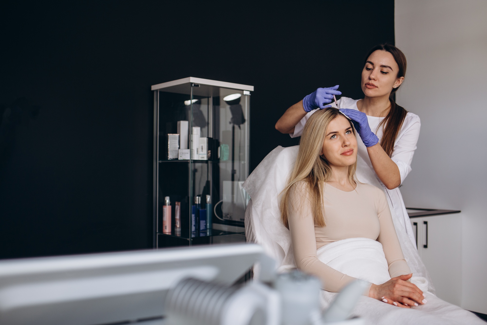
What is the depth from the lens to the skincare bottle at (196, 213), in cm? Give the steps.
Edge pixels: (196, 196), (194, 237)
Actual span parallel to the image plane ≈ 25.7 cm
Span in the image = sqrt((196 - 194)^2 + (237 - 196)^2) = 41 px
Focal length ≈ 400 px
Depth = focal length * actual span / span in the image = 400 * 25.7 / 41 = 250.7 cm
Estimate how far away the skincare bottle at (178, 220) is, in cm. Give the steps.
Edge pixels: (177, 201), (177, 235)
Actual span parallel to the image plane ≈ 21.5 cm
Span in the image = 235 - 201 = 34 px
Depth = focal length * actual span / span in the image = 400 * 21.5 / 34 = 252.9 cm
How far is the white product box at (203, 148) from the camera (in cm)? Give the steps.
Edge pixels: (203, 137), (202, 159)
Actual span parallel to the image plane ≈ 14.4 cm
Span in the image = sqrt((203 - 202)^2 + (159 - 137)^2) = 22 px
Depth = focal length * actual span / span in the image = 400 * 14.4 / 22 = 261.8 cm
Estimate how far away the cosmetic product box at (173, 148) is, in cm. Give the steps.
Edge pixels: (173, 133), (173, 159)
Actual span parallel to the image plane ≈ 16.0 cm
Span in the image = 159 - 133 = 26 px
Depth = focal length * actual span / span in the image = 400 * 16.0 / 26 = 246.2 cm
